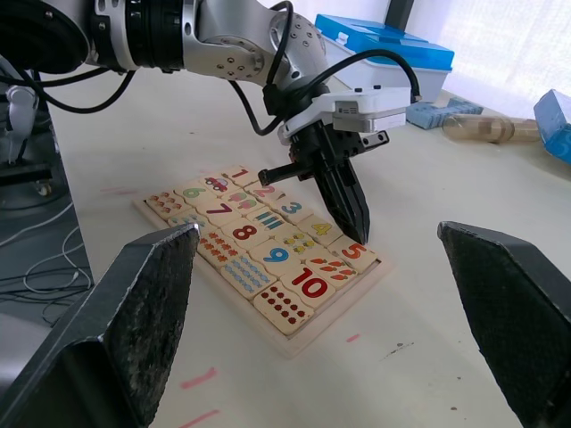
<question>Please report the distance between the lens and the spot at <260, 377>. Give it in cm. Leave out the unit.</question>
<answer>20.0</answer>
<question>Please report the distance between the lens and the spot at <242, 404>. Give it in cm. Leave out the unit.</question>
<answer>18.7</answer>
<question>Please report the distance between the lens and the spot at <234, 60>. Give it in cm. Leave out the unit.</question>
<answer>27.8</answer>
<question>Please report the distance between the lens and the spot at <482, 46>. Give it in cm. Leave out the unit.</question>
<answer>80.5</answer>
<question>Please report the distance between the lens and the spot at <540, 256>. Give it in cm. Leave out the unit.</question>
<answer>7.0</answer>
